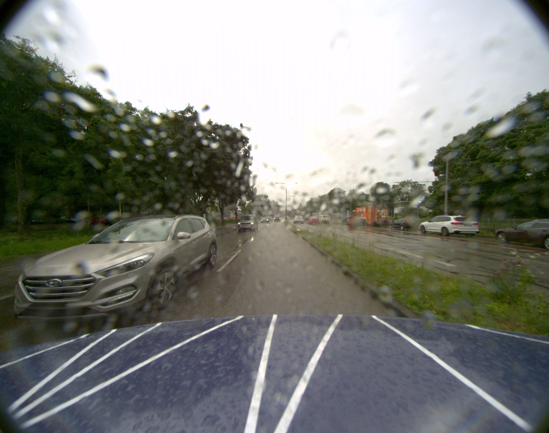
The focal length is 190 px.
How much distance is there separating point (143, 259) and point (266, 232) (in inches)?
612

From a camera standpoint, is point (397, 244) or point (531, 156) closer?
point (397, 244)

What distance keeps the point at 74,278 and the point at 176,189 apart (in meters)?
16.6

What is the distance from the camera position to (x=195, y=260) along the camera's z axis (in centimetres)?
471

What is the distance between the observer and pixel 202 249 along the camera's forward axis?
5183 millimetres

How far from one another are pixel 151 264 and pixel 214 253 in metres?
2.94

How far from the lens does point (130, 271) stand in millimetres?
2852

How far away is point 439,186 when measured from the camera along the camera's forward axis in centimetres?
3416

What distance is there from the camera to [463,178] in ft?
106

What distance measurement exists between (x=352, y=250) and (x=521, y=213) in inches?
2263

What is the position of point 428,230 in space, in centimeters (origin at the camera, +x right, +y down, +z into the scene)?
(1452, 113, 1833)

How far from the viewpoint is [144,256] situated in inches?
126

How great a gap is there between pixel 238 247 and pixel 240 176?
14.0 meters

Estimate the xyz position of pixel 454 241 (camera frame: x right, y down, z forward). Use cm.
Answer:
(1428, 187, 1541)

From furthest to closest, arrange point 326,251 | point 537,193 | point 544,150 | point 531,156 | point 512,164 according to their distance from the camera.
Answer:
1. point 537,193
2. point 512,164
3. point 531,156
4. point 544,150
5. point 326,251

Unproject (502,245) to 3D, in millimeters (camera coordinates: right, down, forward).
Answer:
(13951, 1622, 11843)

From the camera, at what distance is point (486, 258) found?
25.2 ft

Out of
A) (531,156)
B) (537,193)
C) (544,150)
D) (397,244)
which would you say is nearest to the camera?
(397,244)

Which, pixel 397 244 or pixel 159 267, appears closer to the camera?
pixel 159 267

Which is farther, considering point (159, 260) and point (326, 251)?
point (326, 251)

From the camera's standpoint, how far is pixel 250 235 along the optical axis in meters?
16.9

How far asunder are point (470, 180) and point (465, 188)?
62.2 inches

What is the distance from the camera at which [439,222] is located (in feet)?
55.5
